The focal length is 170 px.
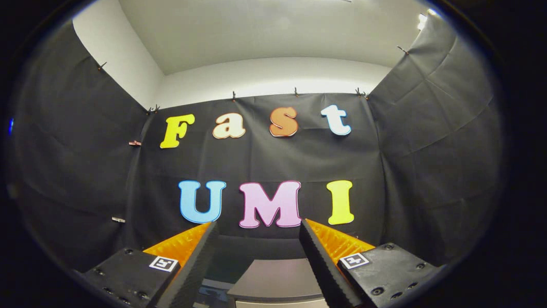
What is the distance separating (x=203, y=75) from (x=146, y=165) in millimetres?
1851

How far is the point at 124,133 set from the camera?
0.971m

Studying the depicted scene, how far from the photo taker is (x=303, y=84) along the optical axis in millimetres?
1916

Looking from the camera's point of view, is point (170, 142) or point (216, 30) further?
point (216, 30)

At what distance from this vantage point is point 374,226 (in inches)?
29.21

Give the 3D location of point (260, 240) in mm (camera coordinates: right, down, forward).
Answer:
(-57, 508, 759)

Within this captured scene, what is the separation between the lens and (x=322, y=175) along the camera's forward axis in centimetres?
90.6

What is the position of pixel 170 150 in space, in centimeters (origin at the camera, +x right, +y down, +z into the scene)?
(-72.9, -2.9, 104.6)

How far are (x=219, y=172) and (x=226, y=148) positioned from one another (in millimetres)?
183

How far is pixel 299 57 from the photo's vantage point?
2.213 meters

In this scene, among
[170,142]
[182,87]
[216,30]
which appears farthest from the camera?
[182,87]

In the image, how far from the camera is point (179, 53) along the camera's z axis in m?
1.749

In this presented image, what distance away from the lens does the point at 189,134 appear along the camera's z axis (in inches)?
43.16

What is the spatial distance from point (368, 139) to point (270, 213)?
0.800 m

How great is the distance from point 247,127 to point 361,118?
796mm

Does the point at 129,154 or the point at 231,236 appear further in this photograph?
the point at 129,154

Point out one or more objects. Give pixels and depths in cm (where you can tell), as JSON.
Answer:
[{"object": "dark panel", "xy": [211, 307]}, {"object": "black cloth wall", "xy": [79, 165]}, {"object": "washing machine", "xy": [275, 294]}, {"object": "white wall", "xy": [265, 75], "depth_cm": 201.8}]

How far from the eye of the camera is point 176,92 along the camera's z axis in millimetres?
1987
